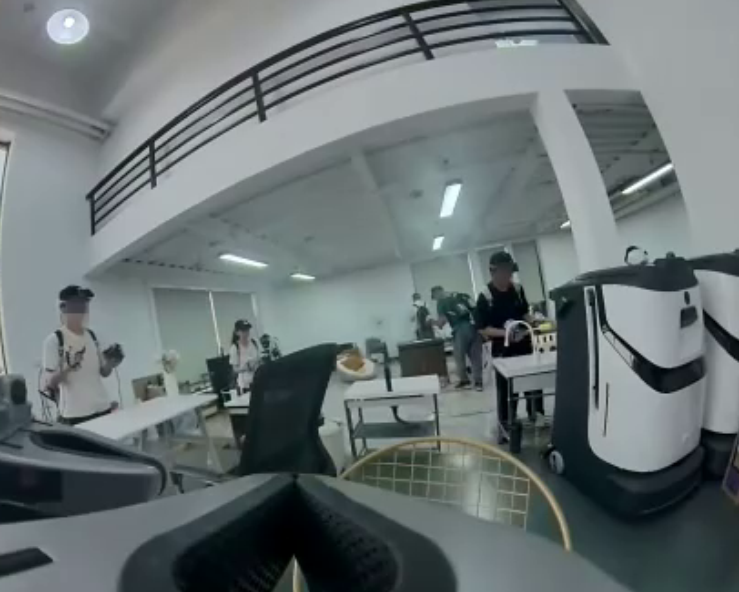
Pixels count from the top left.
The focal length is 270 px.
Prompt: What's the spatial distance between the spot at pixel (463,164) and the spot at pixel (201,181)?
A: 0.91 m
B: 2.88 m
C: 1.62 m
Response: B

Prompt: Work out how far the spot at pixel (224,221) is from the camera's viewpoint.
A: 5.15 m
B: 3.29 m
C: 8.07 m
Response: B

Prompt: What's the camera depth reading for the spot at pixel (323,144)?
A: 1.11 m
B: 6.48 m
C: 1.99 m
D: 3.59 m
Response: C

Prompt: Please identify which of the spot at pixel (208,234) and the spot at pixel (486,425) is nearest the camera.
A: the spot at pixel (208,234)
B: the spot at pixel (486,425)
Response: B

